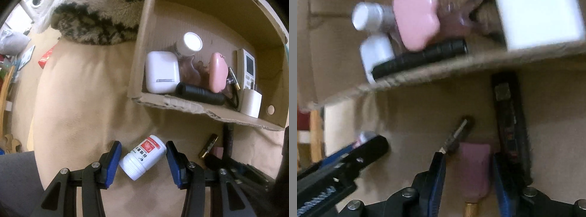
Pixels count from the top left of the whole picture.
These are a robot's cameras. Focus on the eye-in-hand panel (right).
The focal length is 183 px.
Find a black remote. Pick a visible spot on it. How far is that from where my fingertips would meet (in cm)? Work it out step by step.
Where the fingertips would meet: at (470, 162), depth ~ 12.9 cm
Black remote: at (509, 120), depth ~ 11.9 cm
Forward = object depth - fingertip depth = 11.9 - 12.9 = -1.0 cm
Right of the fingertips ~ 2.6 cm
Down from the fingertips ~ -3.1 cm
Distance = sqrt(forward**2 + right**2 + down**2) = sqrt((-1.0)**2 + 2.6**2 + (-3.1)**2) = 4.2 cm
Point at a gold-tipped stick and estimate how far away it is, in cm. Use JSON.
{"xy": [458, 134], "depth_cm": 13.7}
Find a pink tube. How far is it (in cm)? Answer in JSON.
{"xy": [474, 170], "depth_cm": 12.2}
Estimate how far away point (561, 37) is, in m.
0.077
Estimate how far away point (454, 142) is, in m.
0.137
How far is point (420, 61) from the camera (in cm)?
13.8
